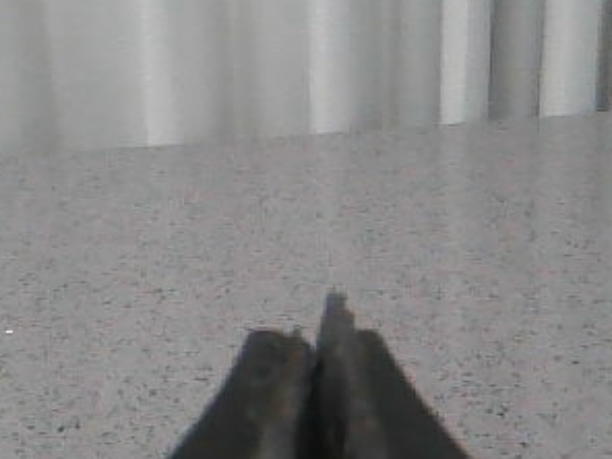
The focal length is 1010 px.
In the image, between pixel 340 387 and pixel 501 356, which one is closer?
pixel 340 387

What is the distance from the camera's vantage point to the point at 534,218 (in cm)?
64.2

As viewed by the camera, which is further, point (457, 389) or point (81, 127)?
point (81, 127)

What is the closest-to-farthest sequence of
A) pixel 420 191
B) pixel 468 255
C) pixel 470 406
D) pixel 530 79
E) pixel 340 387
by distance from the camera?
1. pixel 340 387
2. pixel 470 406
3. pixel 468 255
4. pixel 420 191
5. pixel 530 79

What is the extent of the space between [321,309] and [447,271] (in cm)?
8.2

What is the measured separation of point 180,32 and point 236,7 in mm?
49

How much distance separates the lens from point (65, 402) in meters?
0.47

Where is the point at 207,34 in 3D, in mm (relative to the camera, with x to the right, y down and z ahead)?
(-76, -151, 777)

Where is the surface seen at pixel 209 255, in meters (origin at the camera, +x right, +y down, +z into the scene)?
(-0.058, 0.015, 0.610)

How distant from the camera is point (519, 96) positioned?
2.758 ft

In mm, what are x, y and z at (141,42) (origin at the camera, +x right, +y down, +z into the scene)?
(-125, -142, 766)

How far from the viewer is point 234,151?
2.549ft

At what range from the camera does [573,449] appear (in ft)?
1.39

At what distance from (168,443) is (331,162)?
0.34 meters

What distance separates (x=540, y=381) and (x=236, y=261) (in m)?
0.20

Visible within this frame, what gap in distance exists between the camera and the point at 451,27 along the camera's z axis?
0.79 metres

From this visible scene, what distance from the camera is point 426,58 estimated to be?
0.81 metres

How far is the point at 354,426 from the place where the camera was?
0.10 m

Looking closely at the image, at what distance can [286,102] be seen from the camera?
810 millimetres

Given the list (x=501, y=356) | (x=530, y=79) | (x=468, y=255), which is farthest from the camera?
(x=530, y=79)

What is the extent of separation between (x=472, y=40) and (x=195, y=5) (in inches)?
8.63

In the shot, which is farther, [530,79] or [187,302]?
[530,79]

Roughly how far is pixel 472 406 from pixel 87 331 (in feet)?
0.67
